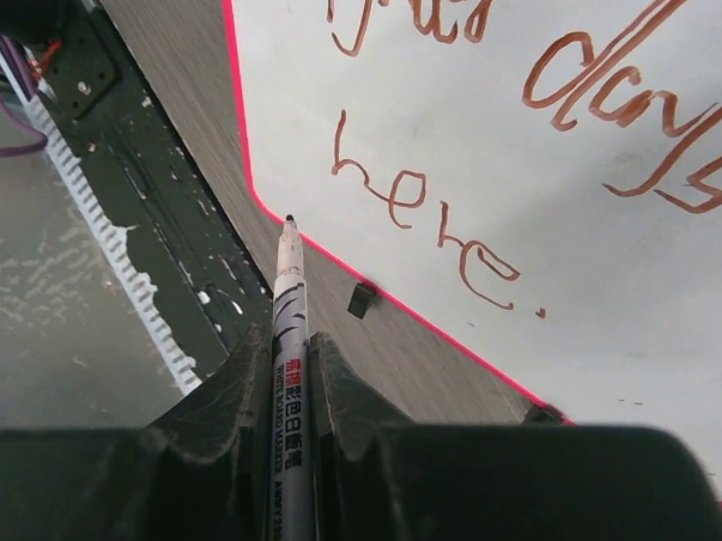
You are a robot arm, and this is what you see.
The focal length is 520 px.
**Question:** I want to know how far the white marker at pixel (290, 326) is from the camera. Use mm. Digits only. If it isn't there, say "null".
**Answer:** 141

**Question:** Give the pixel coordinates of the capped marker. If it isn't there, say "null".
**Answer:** null

